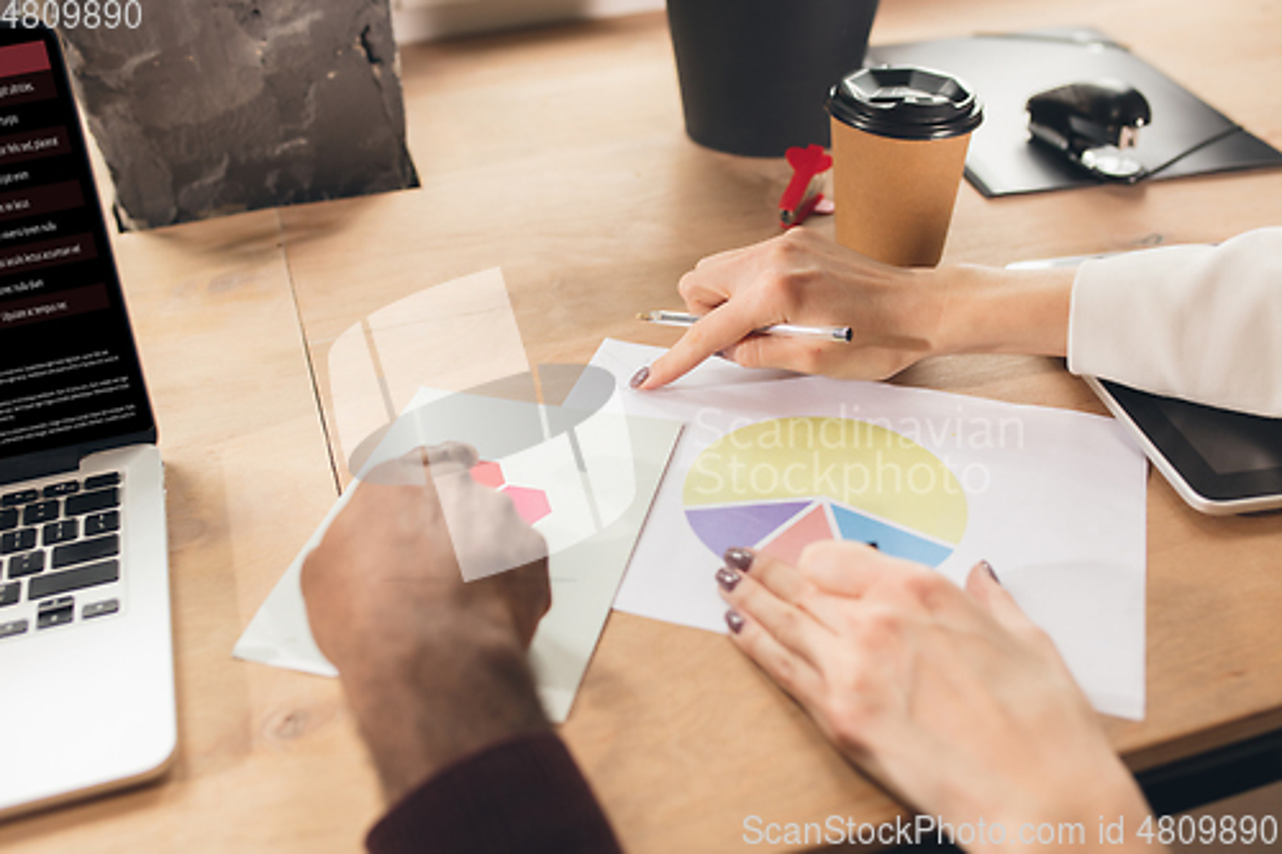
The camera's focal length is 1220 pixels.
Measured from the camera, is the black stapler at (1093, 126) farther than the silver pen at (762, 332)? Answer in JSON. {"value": true}
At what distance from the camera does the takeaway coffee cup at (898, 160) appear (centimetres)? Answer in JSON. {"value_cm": 69.1}
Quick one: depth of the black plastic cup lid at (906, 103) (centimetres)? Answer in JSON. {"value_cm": 68.3}
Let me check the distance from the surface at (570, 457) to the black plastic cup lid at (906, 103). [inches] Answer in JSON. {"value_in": 11.0}
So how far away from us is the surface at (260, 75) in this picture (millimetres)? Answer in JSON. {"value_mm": 777}
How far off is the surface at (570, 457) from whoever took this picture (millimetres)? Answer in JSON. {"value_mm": 609}
